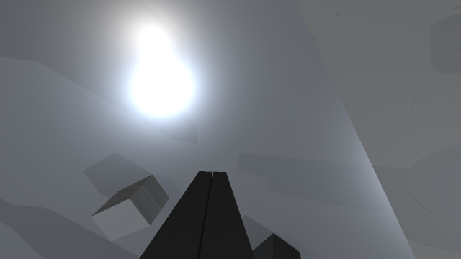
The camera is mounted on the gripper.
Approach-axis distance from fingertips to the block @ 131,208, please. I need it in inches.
0.3in

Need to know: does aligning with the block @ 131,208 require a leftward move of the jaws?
Yes

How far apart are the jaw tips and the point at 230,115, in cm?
4.4cm

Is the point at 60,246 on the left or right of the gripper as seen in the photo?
Left

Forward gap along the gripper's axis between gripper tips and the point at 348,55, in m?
0.019m

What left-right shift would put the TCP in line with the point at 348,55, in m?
0.077m right

